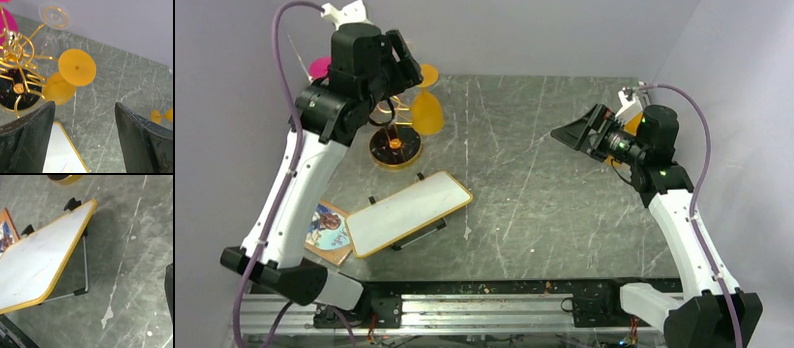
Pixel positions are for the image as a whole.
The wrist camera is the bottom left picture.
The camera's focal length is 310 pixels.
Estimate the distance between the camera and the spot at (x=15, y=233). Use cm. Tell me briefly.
73.4 centimeters or so.
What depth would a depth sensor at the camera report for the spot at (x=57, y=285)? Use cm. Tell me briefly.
Roughly 59.6 centimeters.
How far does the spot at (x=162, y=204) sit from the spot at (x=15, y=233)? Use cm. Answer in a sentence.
My estimate is 40.2 centimeters.
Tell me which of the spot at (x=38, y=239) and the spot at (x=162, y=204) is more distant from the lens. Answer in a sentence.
The spot at (x=38, y=239) sits farther back.
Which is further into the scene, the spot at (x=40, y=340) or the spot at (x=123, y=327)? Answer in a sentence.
The spot at (x=40, y=340) is more distant.
